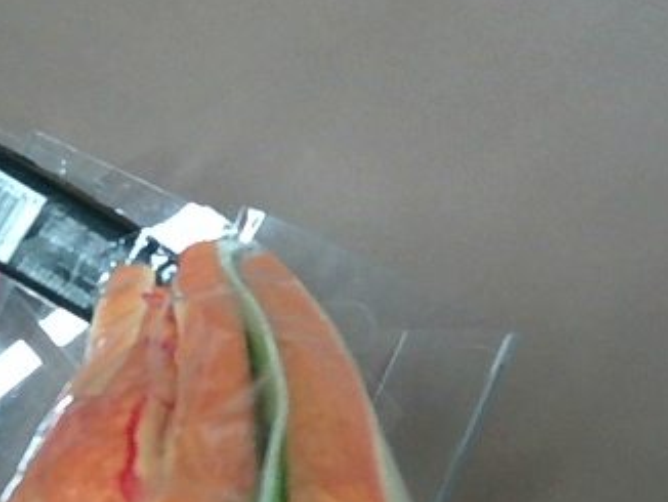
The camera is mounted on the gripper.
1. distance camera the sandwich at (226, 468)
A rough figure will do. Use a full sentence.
The picture puts the sandwich at (226, 468) at a depth of 10cm.
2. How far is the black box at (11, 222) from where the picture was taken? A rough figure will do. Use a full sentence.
The distance between the lens and the black box at (11, 222) is 20cm.
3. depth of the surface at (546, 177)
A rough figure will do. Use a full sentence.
Along the camera's viewing axis, the surface at (546, 177) is 36cm out.
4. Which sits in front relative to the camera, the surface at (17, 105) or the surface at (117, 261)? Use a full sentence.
In this photo, of the surface at (17, 105) and the surface at (117, 261), the one closer to the camera is the surface at (117, 261).
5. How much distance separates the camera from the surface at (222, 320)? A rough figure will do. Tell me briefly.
The camera is separated from the surface at (222, 320) by 13cm.
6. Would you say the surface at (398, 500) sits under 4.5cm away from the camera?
nope
